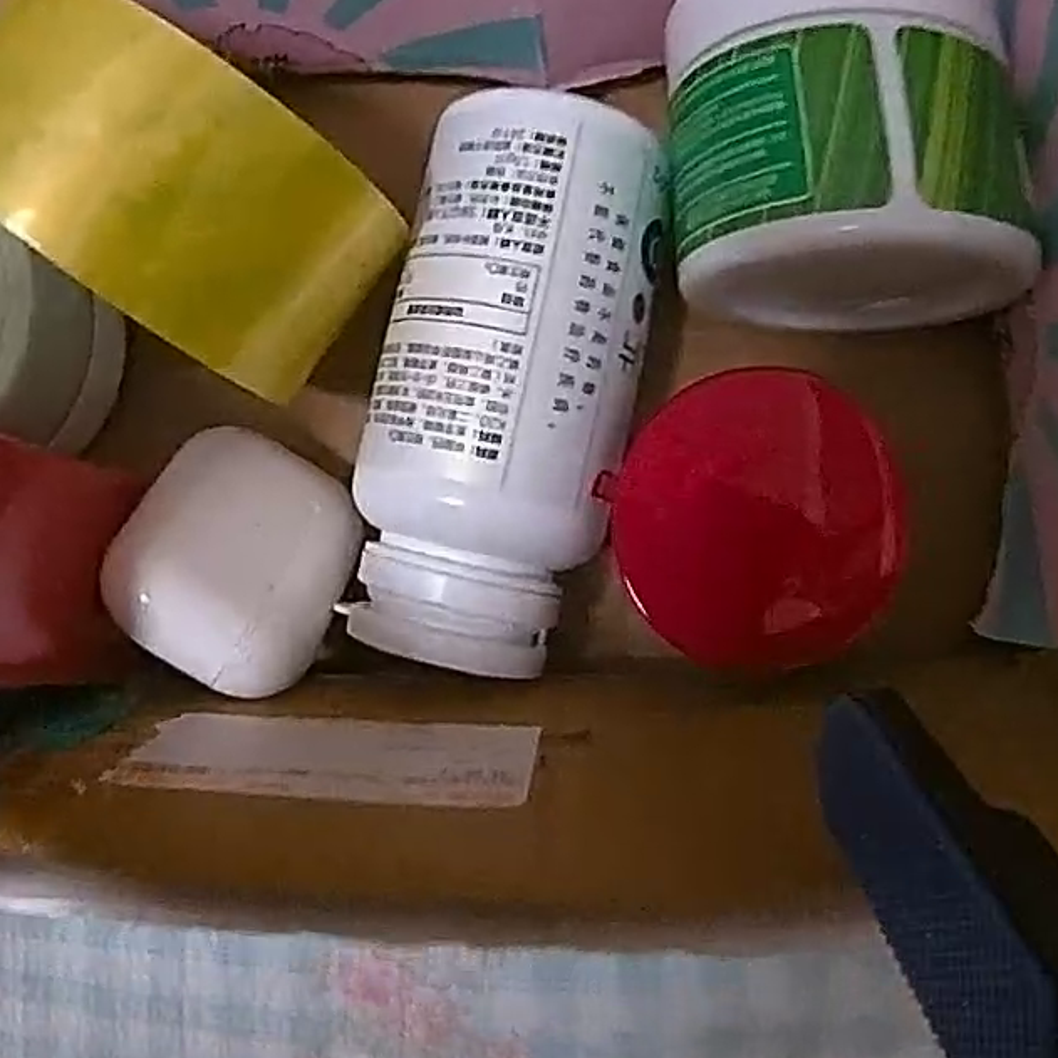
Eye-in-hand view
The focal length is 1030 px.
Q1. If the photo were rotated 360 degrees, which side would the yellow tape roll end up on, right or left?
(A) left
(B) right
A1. A

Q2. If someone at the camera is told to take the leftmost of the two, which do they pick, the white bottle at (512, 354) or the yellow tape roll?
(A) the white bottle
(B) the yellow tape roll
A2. B

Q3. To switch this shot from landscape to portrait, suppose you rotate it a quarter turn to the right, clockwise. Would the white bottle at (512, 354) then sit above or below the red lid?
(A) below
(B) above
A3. B

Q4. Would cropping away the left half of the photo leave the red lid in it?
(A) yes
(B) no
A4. A

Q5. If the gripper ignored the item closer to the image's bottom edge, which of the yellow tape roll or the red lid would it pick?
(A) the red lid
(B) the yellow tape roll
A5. B

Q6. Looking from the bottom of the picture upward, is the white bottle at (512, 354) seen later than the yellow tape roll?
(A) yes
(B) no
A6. B

